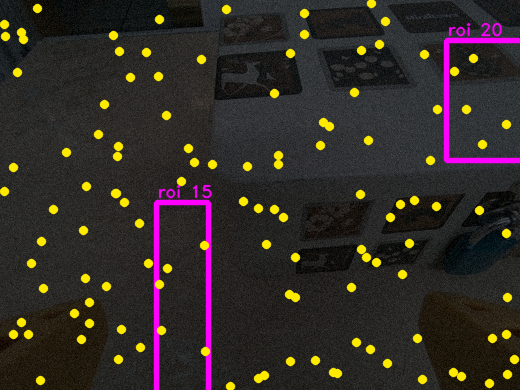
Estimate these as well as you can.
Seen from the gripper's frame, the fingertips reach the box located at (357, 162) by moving thirty-five millimetres to the right, thirty-two millimetres up and thirty-eight millimetres forward.
